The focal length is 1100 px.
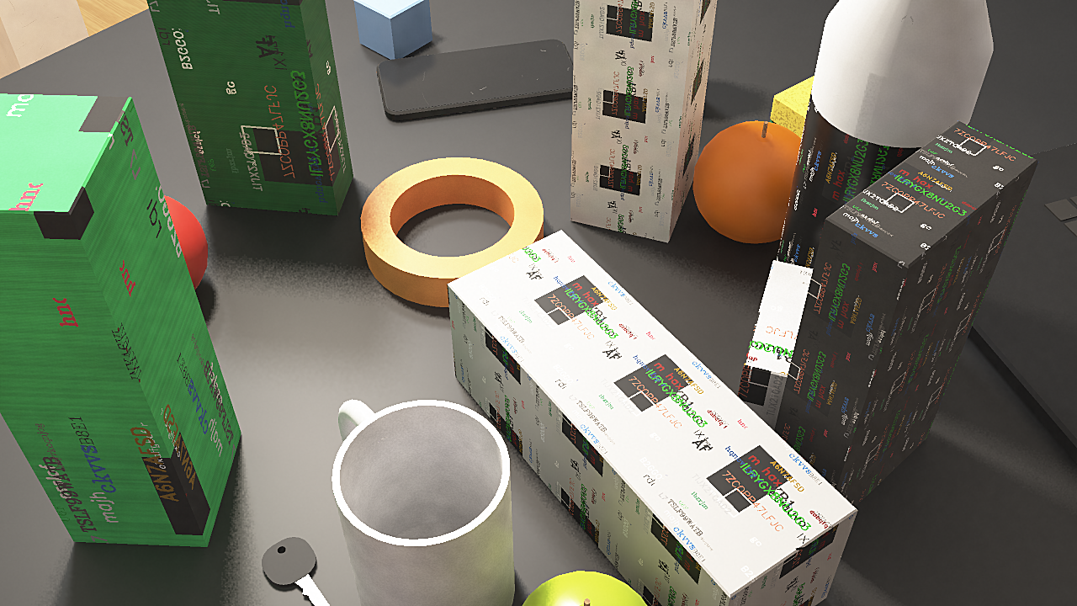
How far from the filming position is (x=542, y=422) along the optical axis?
0.525m

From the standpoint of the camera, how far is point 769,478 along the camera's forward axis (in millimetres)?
471

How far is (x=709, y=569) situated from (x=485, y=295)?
0.182m

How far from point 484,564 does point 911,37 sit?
290 mm

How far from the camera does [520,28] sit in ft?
2.815

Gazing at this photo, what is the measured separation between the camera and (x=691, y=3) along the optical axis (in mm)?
564

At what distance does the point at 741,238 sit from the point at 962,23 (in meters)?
0.212

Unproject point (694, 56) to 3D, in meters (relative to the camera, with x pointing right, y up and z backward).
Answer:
(0.086, 0.136, -0.608)

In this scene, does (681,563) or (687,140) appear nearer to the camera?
(681,563)

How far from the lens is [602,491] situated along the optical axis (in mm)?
498

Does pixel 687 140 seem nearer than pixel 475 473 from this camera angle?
No

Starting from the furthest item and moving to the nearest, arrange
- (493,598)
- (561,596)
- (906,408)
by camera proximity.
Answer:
(906,408) → (493,598) → (561,596)

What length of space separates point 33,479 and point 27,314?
0.591 ft

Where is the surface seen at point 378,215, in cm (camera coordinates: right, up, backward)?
(-9.8, 5.4, -66.8)

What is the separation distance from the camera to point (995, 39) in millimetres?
842

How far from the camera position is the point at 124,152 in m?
0.423

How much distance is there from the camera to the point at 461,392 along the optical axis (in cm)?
60.1

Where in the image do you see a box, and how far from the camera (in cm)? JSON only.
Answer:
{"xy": [105, 330], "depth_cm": 42.3}
